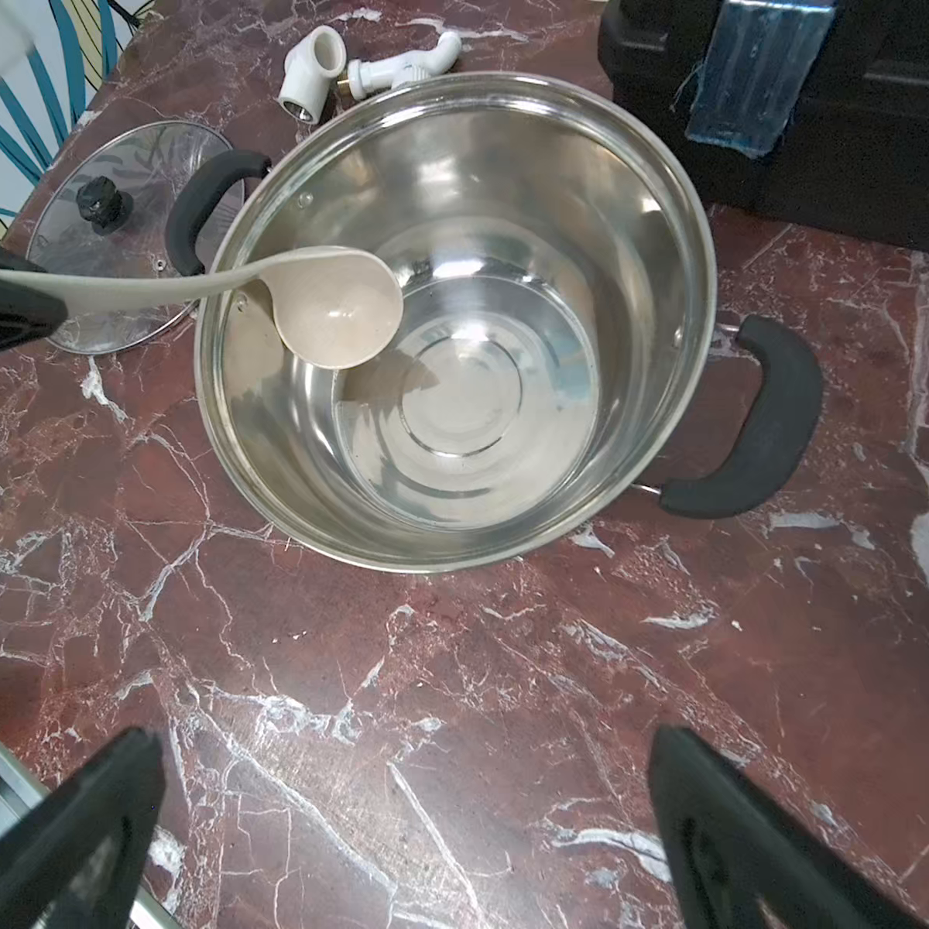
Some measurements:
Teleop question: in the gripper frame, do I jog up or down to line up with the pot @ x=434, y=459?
down
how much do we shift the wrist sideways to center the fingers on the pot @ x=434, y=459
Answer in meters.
right: 0.023 m
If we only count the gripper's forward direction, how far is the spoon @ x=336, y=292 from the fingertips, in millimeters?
285 mm
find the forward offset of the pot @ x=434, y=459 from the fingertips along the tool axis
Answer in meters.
0.259 m
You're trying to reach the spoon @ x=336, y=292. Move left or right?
left
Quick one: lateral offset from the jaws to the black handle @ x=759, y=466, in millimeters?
right: 134 mm
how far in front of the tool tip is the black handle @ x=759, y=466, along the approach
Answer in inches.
4.4 in
